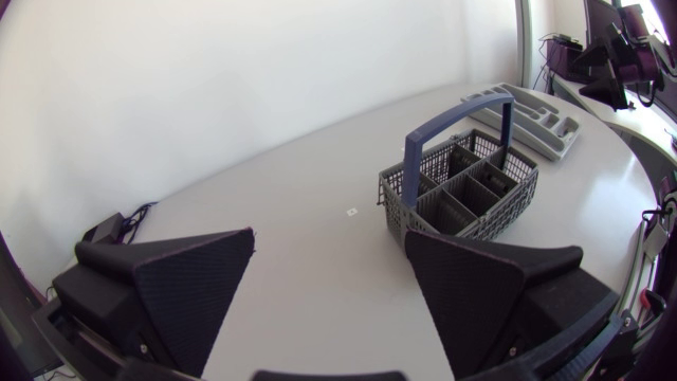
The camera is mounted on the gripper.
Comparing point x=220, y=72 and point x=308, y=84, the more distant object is point x=308, y=84.
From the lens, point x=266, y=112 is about 683 millimeters away.
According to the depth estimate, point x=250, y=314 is 317 millimeters from the camera.
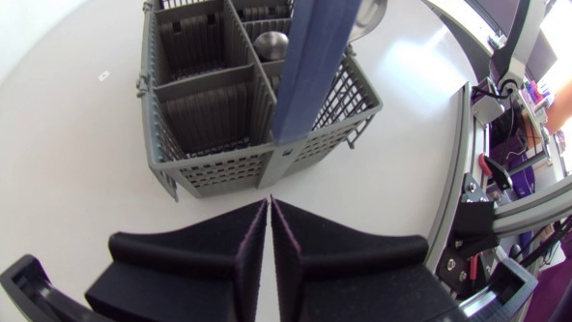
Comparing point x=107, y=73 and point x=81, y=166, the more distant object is point x=107, y=73.
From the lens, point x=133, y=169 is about 197 millimeters away.
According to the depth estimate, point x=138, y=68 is 238 millimeters from the camera.
